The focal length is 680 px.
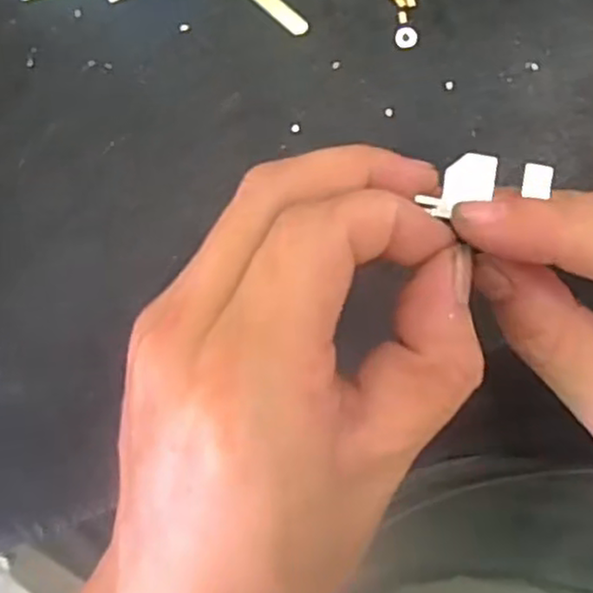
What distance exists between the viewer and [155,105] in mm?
265

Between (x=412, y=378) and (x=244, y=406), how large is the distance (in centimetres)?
5.1

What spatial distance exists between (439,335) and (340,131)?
4.51 inches

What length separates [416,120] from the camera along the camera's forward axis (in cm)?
25.9

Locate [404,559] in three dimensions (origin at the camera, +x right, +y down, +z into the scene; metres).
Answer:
(0.051, 0.120, 0.357)

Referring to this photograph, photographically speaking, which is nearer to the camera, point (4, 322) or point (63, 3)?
point (63, 3)

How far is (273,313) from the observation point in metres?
0.156

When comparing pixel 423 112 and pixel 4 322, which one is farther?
pixel 4 322

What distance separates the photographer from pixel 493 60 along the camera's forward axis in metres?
0.251

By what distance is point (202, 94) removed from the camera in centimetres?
26.3

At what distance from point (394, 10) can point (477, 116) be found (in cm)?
5.2

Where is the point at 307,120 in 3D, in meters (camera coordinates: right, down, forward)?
(0.004, -0.071, 0.263)

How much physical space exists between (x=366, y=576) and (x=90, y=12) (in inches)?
11.32

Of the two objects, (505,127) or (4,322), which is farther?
(4,322)

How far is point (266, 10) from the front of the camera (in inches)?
9.95

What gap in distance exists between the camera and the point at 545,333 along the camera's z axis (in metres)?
0.195

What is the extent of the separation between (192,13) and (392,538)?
26.4 centimetres

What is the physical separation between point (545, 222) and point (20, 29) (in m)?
0.221

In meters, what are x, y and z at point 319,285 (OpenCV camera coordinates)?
(0.005, -0.004, 0.159)

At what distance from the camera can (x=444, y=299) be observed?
7.09 inches

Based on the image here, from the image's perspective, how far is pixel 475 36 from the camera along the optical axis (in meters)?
0.249
